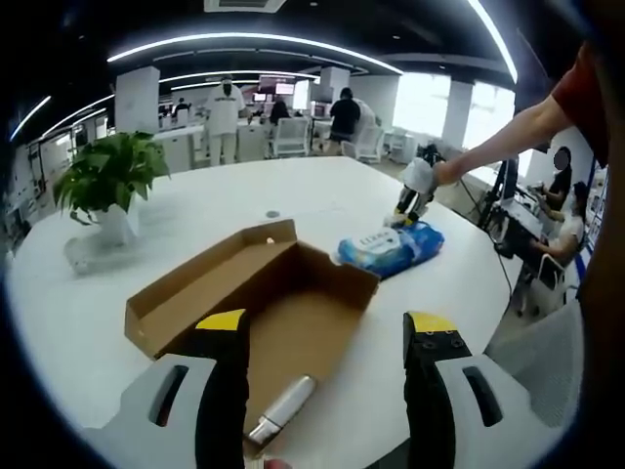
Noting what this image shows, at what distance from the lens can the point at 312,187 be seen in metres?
0.790

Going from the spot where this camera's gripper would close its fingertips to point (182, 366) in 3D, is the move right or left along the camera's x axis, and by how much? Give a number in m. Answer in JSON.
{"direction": "left", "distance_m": 0.050}

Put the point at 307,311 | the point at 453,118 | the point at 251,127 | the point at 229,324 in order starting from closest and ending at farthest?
the point at 229,324 → the point at 307,311 → the point at 251,127 → the point at 453,118

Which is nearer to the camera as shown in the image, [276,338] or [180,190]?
[276,338]

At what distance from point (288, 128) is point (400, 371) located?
117.63 inches

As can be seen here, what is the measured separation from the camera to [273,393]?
20.0 cm

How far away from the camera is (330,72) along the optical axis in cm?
530.9

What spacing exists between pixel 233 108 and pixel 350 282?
2.709 metres

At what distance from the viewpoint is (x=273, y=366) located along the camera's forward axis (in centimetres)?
23.5

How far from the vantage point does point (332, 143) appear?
3134mm

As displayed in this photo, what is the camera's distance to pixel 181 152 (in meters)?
2.394

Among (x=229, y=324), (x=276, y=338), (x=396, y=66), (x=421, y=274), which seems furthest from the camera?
(x=396, y=66)

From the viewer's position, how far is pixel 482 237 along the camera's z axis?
1.968 ft

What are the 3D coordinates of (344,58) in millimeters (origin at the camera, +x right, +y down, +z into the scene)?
(642, -4688, 4362)

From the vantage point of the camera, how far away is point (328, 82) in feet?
18.114

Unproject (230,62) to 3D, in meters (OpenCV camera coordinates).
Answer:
(-2.558, -4.640, 4.065)

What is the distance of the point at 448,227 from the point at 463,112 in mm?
4929

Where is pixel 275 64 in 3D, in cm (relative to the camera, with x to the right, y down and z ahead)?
(-140.3, -497.5, 486.8)

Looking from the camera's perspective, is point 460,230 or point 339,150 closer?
point 460,230

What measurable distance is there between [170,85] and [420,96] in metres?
7.389

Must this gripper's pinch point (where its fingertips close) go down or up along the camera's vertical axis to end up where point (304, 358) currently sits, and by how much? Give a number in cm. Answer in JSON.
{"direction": "down", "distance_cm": 13.9}

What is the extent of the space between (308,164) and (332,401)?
1.022 meters

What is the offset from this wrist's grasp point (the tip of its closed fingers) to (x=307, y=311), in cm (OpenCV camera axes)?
(-2.1, 9.3, 20.4)

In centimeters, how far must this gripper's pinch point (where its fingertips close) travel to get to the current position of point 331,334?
20.7

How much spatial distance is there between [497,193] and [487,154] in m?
0.654

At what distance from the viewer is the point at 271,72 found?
507.3 centimetres

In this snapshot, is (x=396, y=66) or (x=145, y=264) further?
(x=396, y=66)
